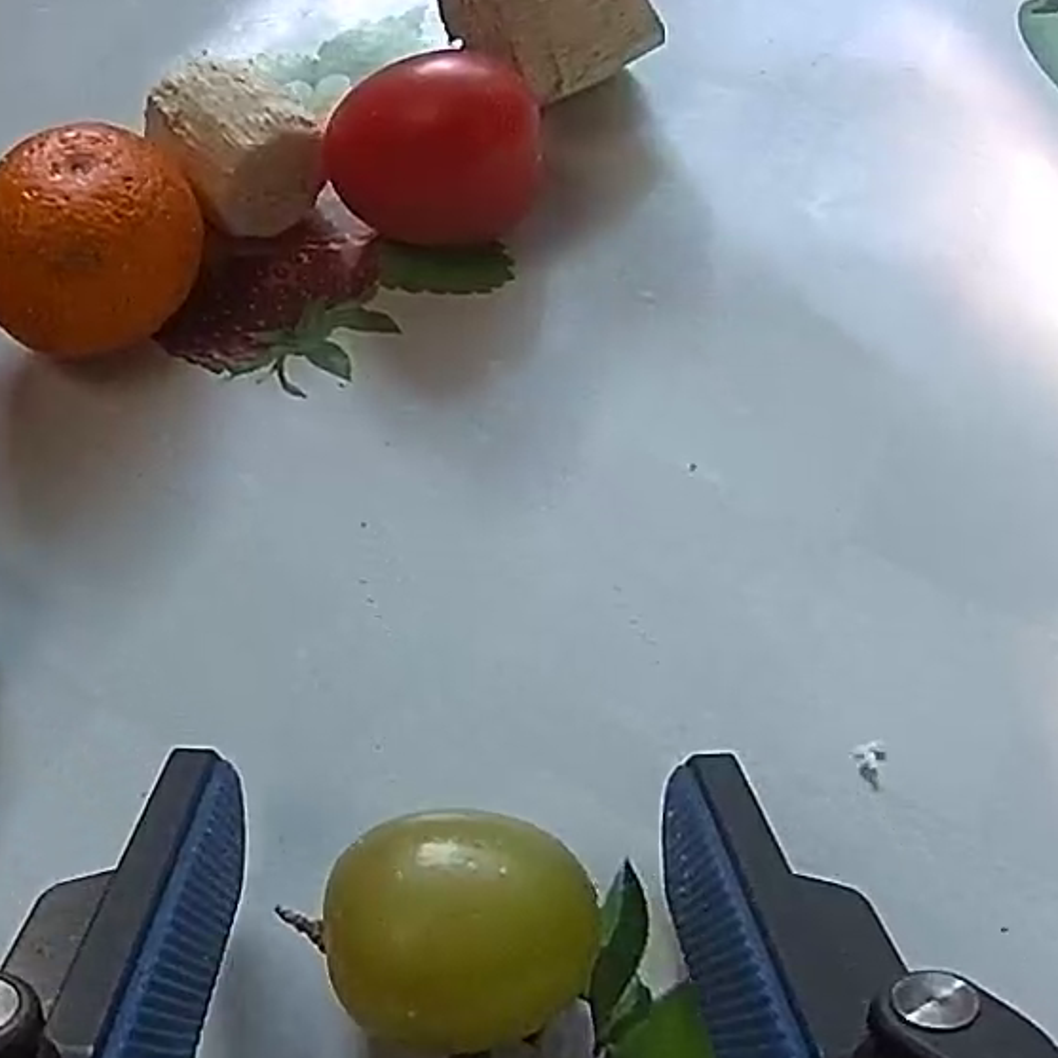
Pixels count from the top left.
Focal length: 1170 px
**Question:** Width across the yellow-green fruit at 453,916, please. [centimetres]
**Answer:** 2.7

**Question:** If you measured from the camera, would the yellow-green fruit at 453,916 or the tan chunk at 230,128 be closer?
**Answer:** yellow-green fruit

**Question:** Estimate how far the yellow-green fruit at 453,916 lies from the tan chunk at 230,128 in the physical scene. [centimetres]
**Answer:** 12.5

